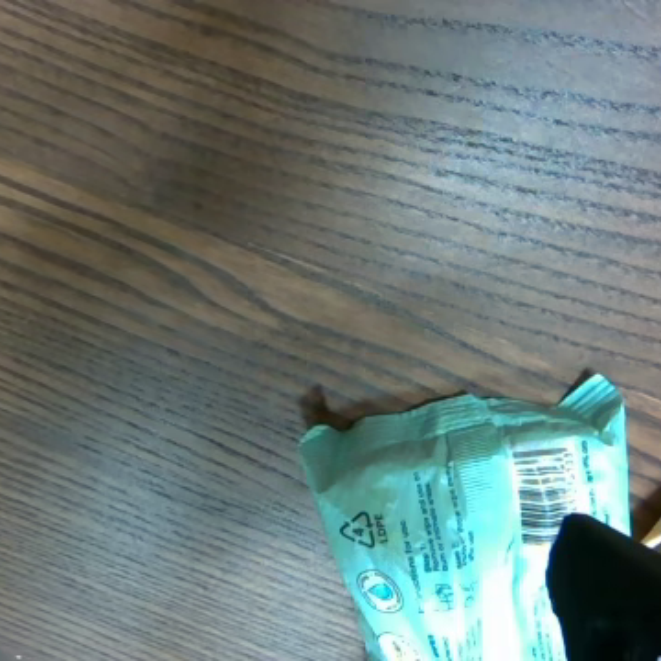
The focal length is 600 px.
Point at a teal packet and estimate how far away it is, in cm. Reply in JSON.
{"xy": [450, 483], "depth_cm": 14.6}
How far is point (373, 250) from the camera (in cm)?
15.3
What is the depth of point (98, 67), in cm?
14.8
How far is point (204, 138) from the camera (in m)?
0.150
